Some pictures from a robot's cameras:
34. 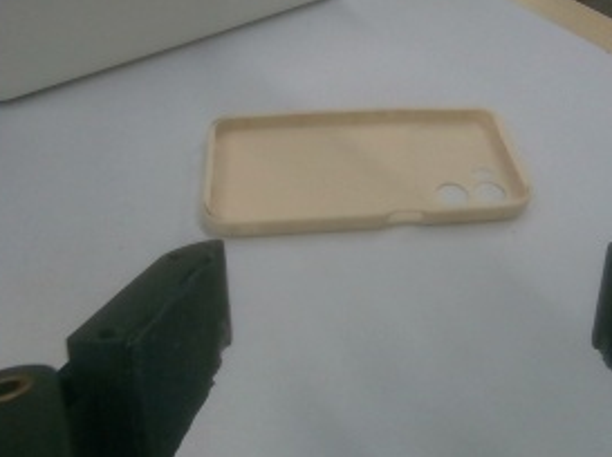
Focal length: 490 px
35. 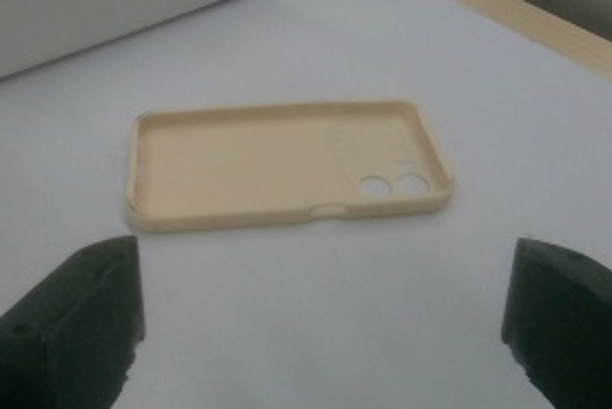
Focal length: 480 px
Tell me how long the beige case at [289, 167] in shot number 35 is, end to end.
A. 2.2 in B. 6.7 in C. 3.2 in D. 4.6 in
B. 6.7 in
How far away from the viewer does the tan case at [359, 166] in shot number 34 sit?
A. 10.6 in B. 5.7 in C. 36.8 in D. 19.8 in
A. 10.6 in
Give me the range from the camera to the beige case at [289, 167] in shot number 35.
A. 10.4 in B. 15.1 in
A. 10.4 in
